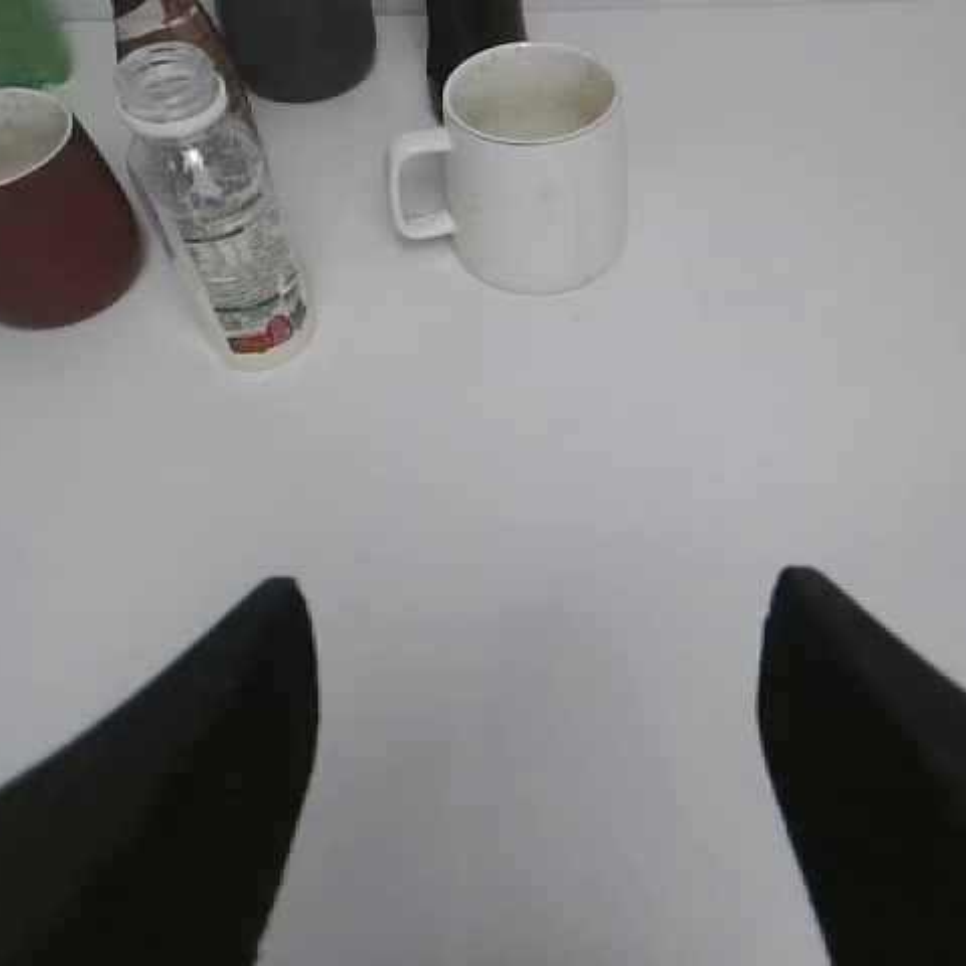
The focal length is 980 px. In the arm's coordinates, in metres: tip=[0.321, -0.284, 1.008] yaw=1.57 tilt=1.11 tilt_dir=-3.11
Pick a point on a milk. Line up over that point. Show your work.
Milk: at (228, 212)
Spot straight below the gripper: below the image
Offset right in the image ≈ -0.129 m
Offset up in the image ≈ 0.266 m
Image right, in the arm's axes = (cos(yaw), sin(yaw)) = (cos(1.57), sin(1.57)) = (0.001, 1.000)
Image up, in the arm's axes = (-sin(yaw), cos(yaw)) = (-1.000, 0.001)
Move = offset right × image right + offset up × image up = -0.129 × (0.001, 1.000) + 0.266 × (-1.000, 0.001) = (-0.266, -0.129) m
Target = tip + move = (0.321, -0.284) + (-0.266, -0.129) = (0.055, -0.413) m
Distance to move = √((-0.266)² + (-0.129)²) = 0.296 m
Lined up to begin with (within 0.02 m)? 0.296 ≥ 0.02, so no
